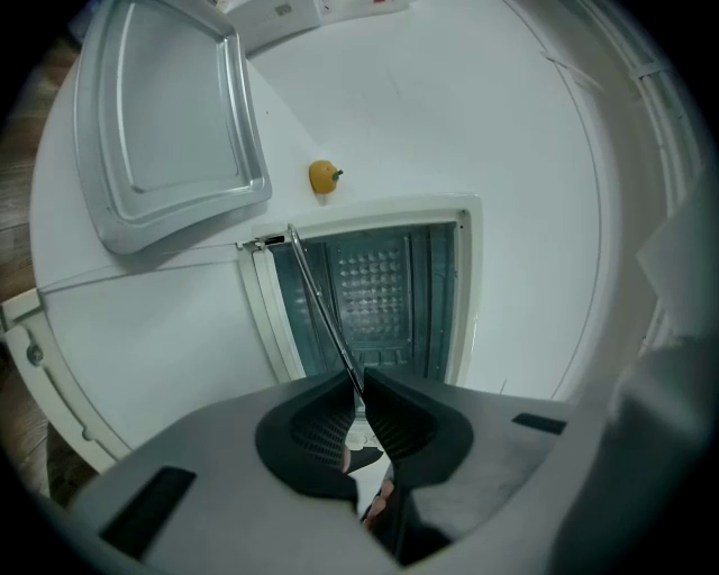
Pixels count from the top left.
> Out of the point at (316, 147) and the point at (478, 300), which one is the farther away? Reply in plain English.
When the point at (316, 147) and the point at (478, 300) are compared by camera distance, the farther is the point at (316, 147).
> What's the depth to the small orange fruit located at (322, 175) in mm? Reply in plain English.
Measured from the camera, the small orange fruit located at (322, 175) is 408 mm away.
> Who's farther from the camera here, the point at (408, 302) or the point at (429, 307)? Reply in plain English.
Checking the point at (408, 302) against the point at (429, 307), the farther from the camera turns out to be the point at (408, 302).
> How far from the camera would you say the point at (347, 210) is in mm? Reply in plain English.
In camera coordinates, the point at (347, 210) has a depth of 154 mm.
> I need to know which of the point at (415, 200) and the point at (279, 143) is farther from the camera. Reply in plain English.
Between the point at (415, 200) and the point at (279, 143), the object deeper in the scene is the point at (279, 143).
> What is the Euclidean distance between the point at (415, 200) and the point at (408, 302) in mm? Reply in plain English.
The estimated distance from the point at (408, 302) to the point at (415, 200) is 327 mm.
